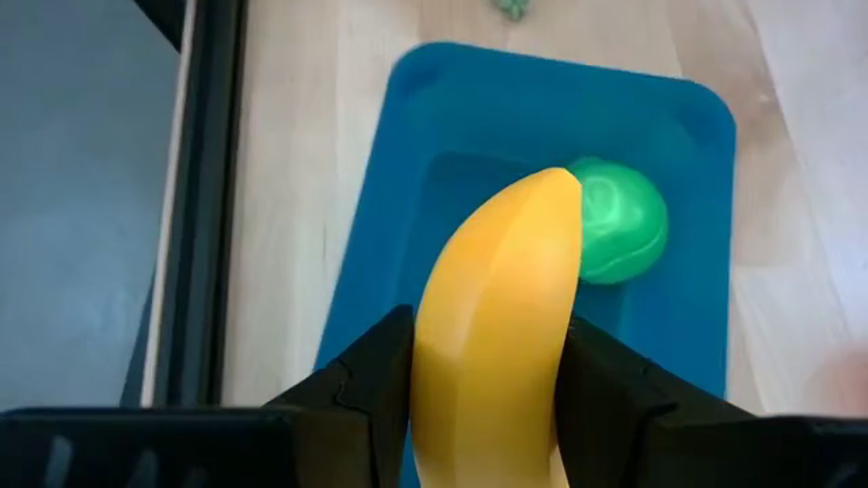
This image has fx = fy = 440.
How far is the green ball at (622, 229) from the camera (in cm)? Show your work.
Real size ≈ 4.6 cm
Endpoints: (614, 162), (629, 279)
Size in the image = √((629 - 614)² + (279 - 162)²) = 118 px
Distance from the camera = focal length × real size / size in the image = 440 × 4.6 / 118 = 17.2 cm
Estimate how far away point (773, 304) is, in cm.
20.0
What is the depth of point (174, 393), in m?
0.179
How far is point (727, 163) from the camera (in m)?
0.159
